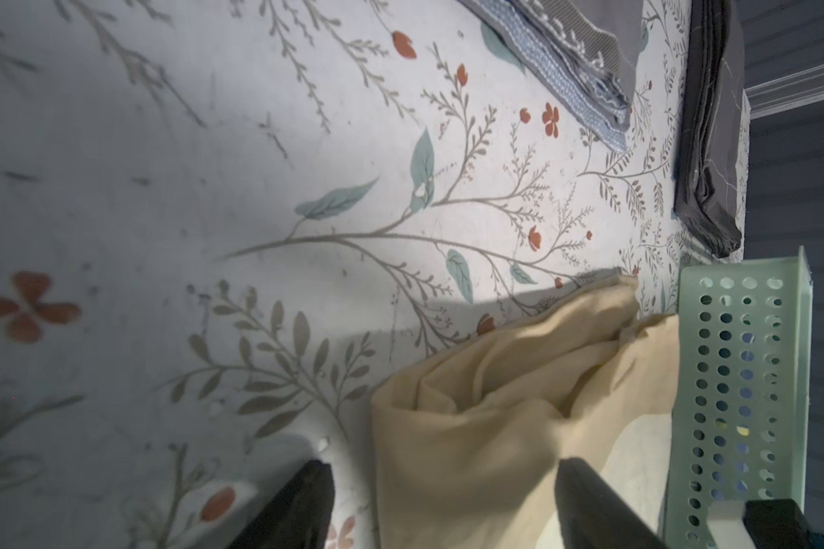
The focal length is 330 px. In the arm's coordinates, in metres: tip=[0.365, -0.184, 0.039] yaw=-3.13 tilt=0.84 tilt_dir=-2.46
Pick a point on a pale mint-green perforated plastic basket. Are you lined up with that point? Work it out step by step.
Pale mint-green perforated plastic basket: pixel (746, 304)
Where the gripper would land if it went straight down: (394, 445)
Error right in the picture ≈ 0.326 m
Error up in the picture ≈ 0.040 m
Picture right, in the arm's axes = (cos(yaw), sin(yaw)) = (cos(-3.13), sin(-3.13)) = (-1.000, -0.012)
Picture up, in the arm's axes = (-sin(yaw), cos(yaw)) = (0.012, -1.000)
Move = error right × picture right + error up × picture up = 0.326 × (-1.000, -0.012) + 0.040 × (0.012, -1.000) = (-0.326, -0.044) m
Target = tip + move = (0.365, -0.184) + (-0.326, -0.044) = (0.039, -0.228) m
Distance to move = √((-0.326)² + (-0.044)²) = 0.329 m
Lined up (within 0.02 m)? 0.329 ≥ 0.02, so no
